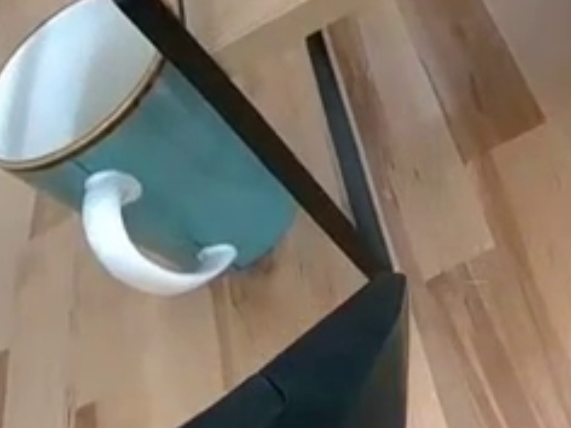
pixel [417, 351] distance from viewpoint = 32.4 cm
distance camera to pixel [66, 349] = 43.7 cm
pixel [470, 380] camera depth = 30.4 cm
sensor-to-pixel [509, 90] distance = 36.7 cm
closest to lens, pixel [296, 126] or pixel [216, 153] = pixel [216, 153]
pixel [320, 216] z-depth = 30.9 cm
